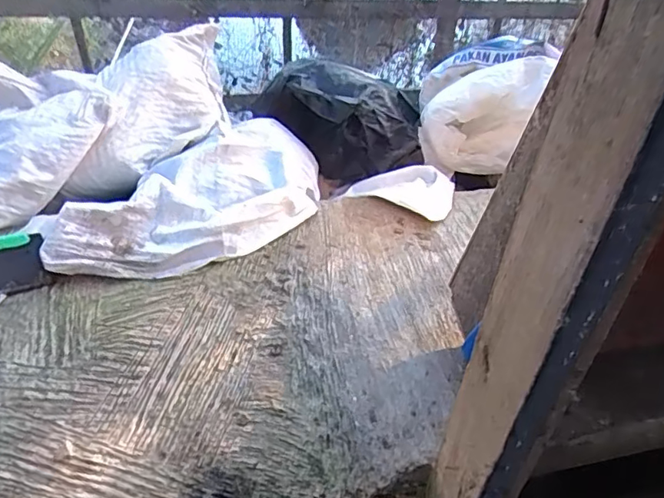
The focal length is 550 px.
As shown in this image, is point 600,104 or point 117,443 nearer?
point 600,104

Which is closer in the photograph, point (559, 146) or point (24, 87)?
point (559, 146)

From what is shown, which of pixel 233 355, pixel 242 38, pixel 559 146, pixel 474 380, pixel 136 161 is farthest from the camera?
pixel 242 38

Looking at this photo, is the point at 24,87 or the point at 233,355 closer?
the point at 233,355

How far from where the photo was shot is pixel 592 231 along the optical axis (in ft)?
1.400

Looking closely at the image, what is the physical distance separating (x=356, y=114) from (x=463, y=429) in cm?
102.4

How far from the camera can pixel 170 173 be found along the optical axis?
1.332 meters

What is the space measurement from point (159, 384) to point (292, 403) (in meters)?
0.252

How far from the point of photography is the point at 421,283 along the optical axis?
1177mm

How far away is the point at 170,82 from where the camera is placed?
1.465 m

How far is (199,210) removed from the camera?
1.241 meters

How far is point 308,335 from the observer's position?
1.109m

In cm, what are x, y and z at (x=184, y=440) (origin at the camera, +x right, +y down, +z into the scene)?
(-26.1, 34.0, 99.0)

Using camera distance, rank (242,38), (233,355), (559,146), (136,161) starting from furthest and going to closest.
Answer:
1. (242,38)
2. (136,161)
3. (233,355)
4. (559,146)

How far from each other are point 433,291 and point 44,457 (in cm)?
78.1

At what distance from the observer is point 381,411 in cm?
95.3

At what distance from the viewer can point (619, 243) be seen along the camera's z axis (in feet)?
1.349

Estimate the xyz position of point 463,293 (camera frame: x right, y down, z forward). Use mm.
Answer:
(240, 82, 983)

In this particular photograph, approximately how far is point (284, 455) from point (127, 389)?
32.4 cm

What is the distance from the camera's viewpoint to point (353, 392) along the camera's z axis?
1.003m

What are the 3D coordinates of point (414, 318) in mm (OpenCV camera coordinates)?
(168, 141, 1106)

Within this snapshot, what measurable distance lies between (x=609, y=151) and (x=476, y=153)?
49.04 inches

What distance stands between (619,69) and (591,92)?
0.112ft
